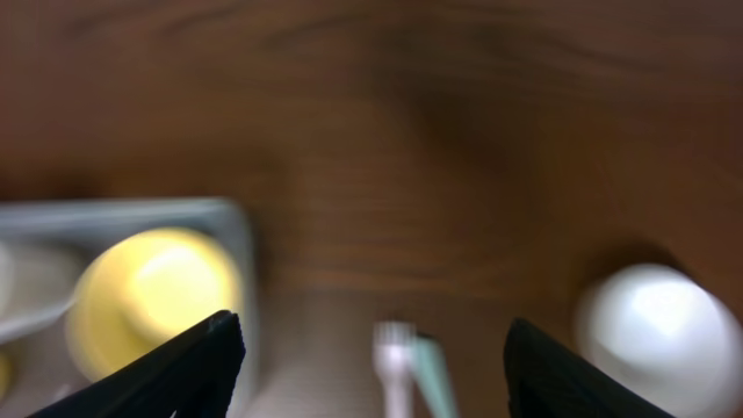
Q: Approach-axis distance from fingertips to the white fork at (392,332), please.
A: Approximately 7.9 inches.
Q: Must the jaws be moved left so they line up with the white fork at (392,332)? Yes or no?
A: No.
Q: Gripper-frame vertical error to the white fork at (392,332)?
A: Down: 7.2 inches.
